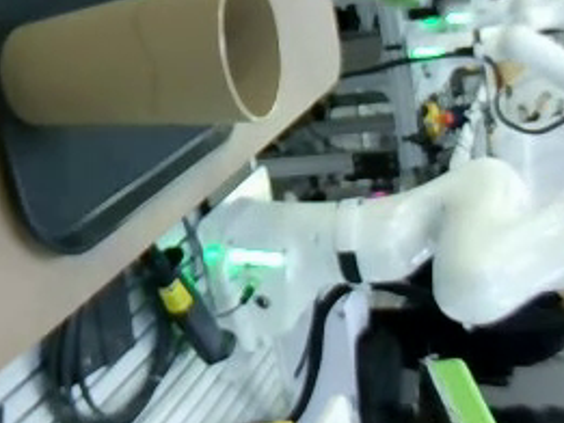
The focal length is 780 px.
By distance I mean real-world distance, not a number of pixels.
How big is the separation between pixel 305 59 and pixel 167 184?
413 millimetres

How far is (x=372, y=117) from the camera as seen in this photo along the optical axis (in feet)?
8.651

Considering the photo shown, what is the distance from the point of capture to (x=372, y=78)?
8.134 ft

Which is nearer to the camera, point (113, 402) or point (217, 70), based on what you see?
point (217, 70)

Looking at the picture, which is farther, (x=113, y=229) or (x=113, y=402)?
(x=113, y=402)

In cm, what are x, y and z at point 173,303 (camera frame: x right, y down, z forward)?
(-11.9, 10.4, 87.8)

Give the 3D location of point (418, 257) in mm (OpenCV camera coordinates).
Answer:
(170, 60, 974)

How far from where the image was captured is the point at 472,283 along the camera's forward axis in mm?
903

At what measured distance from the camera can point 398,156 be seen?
245.1 cm

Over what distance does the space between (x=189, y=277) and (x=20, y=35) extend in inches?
19.79

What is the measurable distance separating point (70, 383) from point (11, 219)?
314 millimetres

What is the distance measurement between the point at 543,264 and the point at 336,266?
266mm

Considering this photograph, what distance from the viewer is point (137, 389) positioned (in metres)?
0.868

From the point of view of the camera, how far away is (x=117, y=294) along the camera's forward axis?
803 millimetres

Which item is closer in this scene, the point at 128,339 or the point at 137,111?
the point at 137,111

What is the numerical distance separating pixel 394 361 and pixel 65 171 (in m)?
2.142

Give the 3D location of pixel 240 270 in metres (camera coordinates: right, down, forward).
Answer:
(-0.052, 0.078, 1.029)

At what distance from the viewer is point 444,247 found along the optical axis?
3.071 feet

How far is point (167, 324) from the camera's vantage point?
920 mm

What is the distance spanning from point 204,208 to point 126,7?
658mm

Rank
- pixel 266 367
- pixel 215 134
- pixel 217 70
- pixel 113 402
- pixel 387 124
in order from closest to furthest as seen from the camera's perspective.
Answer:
pixel 217 70 → pixel 215 134 → pixel 113 402 → pixel 266 367 → pixel 387 124

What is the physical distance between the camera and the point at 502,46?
2267mm

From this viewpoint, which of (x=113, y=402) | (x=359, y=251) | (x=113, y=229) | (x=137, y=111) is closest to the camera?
(x=137, y=111)
